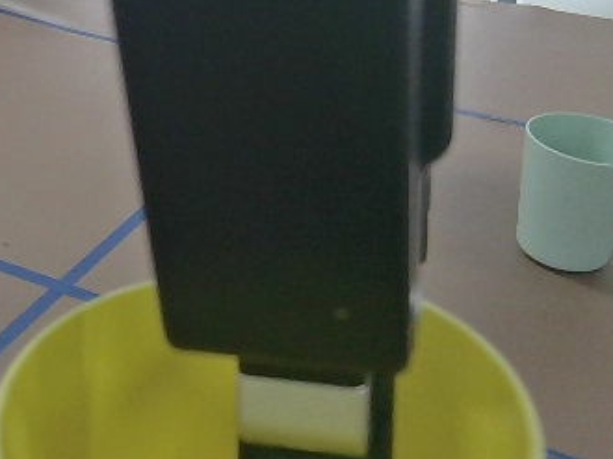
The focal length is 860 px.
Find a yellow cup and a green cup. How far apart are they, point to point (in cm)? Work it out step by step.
Yellow cup: at (112, 430), depth ≈ 14.3 cm
Green cup: at (558, 218), depth ≈ 53.2 cm
Offset across the image ≈ 24.0 cm
Depth offset = 53.2 − 14.3 = 38.9 cm
Distance = √(offset across the image² + depth offset²) = √(24.0² + 38.9²) = 45.7 cm
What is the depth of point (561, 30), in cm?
101.2
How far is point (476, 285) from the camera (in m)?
0.535
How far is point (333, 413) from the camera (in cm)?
10.0
